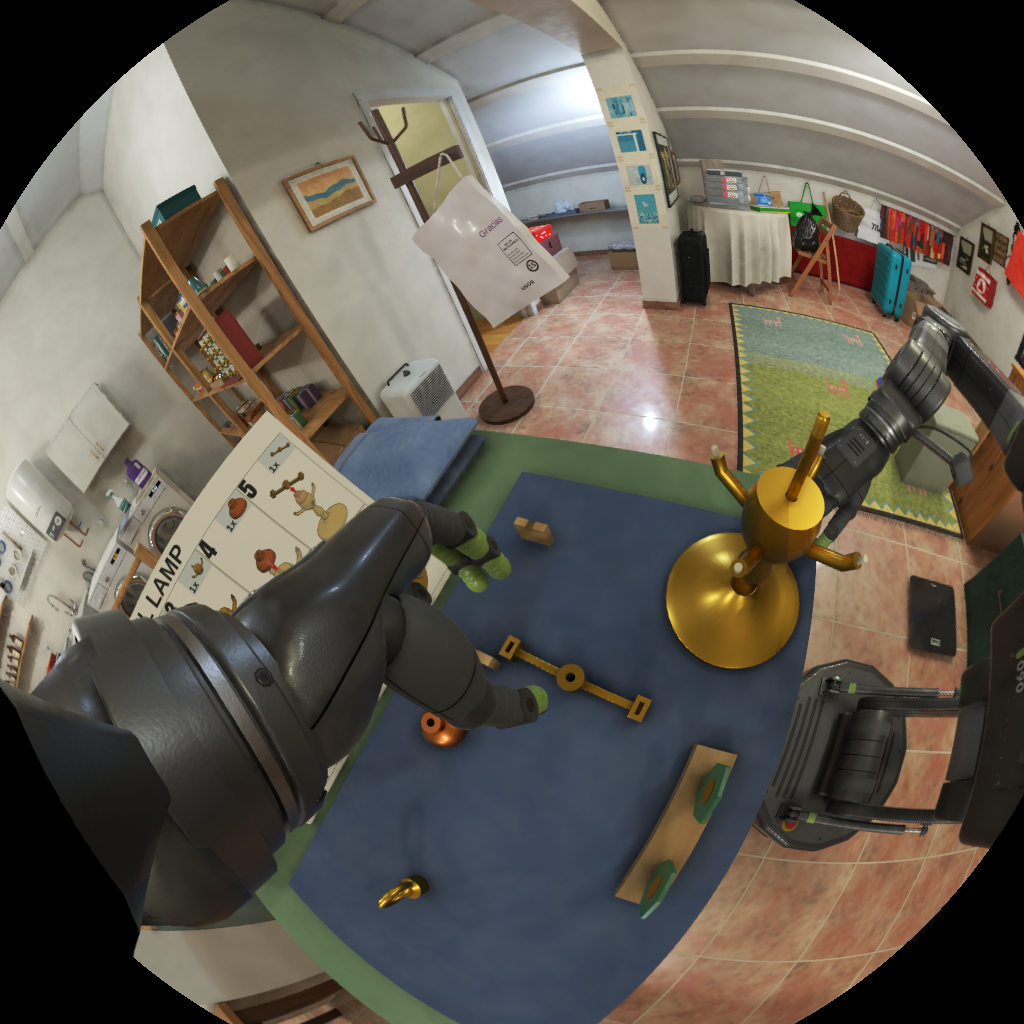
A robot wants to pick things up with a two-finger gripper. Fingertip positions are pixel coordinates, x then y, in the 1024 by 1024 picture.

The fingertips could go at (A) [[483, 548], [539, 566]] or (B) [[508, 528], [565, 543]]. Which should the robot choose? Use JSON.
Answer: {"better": "B", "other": "misses"}

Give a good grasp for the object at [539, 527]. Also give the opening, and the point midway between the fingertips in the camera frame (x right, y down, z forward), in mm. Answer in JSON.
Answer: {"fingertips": [[510, 530], [562, 542]], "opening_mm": 69, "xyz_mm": [28, 29, 414]}

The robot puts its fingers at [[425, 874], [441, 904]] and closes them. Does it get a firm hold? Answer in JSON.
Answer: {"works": false, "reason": "misses"}

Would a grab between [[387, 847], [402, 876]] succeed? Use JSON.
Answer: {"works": false, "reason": "misses"}

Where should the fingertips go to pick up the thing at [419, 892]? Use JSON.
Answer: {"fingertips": [[394, 874], [409, 908]]}

